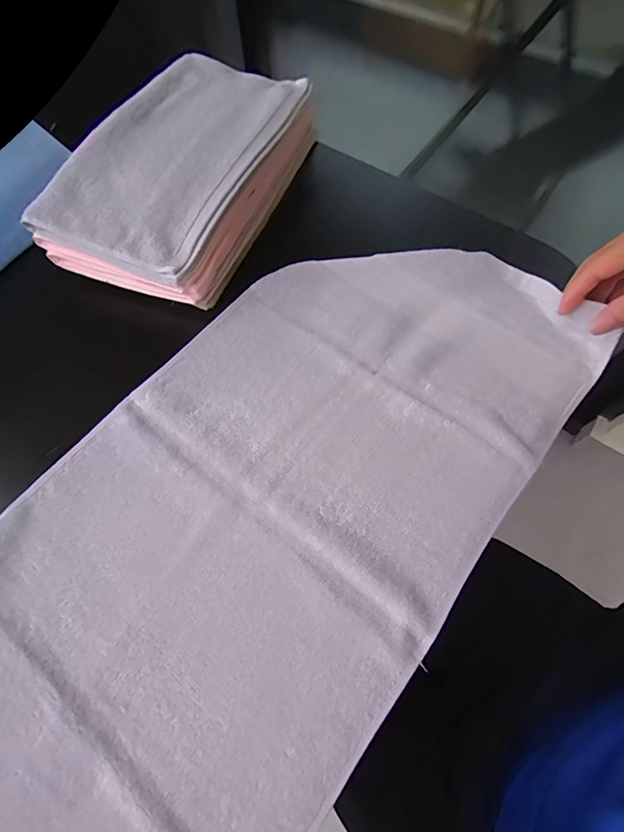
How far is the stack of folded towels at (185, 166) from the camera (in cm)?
47.4
